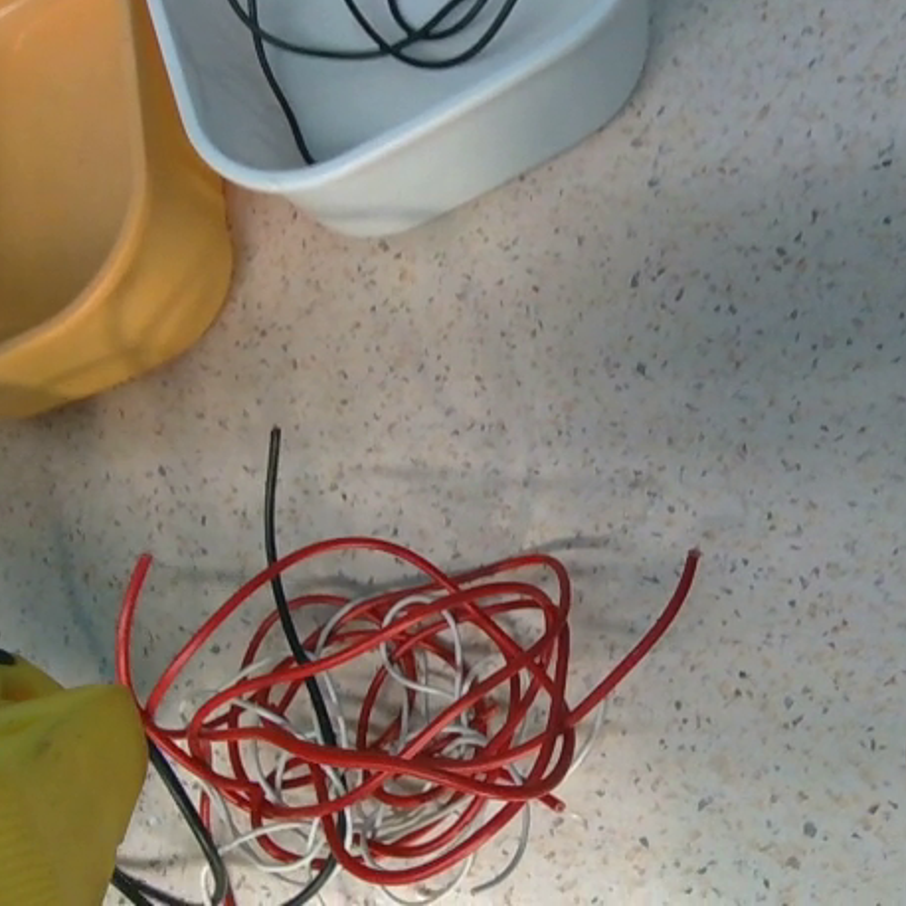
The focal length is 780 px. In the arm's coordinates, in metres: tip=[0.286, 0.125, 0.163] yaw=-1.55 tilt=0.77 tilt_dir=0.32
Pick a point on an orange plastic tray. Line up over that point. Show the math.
Orange plastic tray: pixel (56, 258)
Spot straight below the gripper: (664, 680)
Offset right in the picture ≈ -0.252 m
Offset up in the picture ≈ 0.177 m
Picture right, in the arm's axes = (cos(yaw), sin(yaw)) = (cos(-1.55), sin(-1.55)) = (0.021, -1.000)
Picture up, in the arm's axes = (-sin(yaw), cos(yaw)) = (1.000, 0.021)
Move = offset right * picture right + offset up * picture up = -0.252 * (0.021, -1.000) + 0.177 * (1.000, 0.021) = (0.172, 0.256) m
Goal = tip + move = (0.286, 0.125) + (0.172, 0.256) = (0.458, 0.381) m
Length of the move = sqrt(0.172^2 + 0.256^2) = 0.308 m
Already lined up (within 0.02 m)? 0.308 >= 0.02, so no
